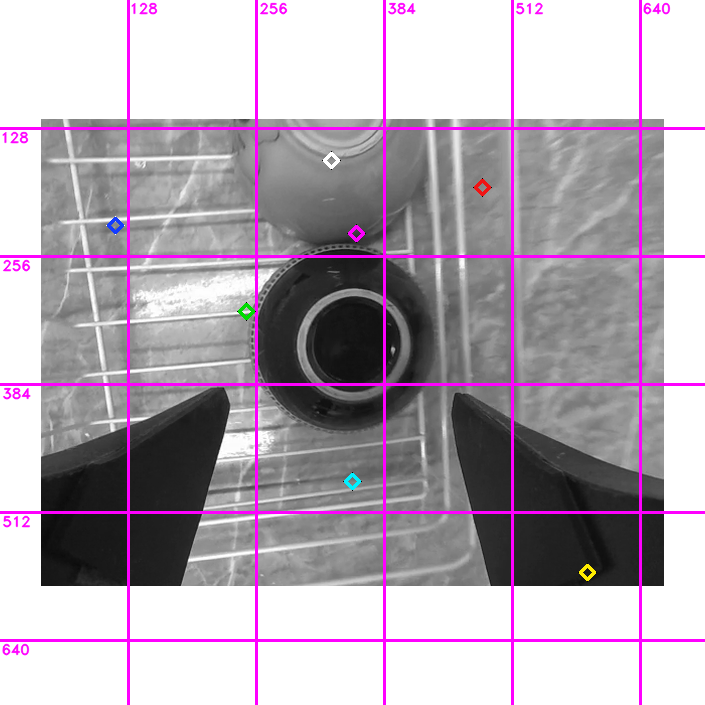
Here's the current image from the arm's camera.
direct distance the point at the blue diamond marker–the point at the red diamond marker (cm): 24
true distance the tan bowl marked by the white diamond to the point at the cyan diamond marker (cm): 21
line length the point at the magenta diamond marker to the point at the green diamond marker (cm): 9
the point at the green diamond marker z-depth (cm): 26
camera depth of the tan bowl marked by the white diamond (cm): 18
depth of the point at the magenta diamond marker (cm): 22
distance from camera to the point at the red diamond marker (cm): 27
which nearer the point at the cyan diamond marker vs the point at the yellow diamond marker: point at the yellow diamond marker
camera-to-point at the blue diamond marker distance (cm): 25
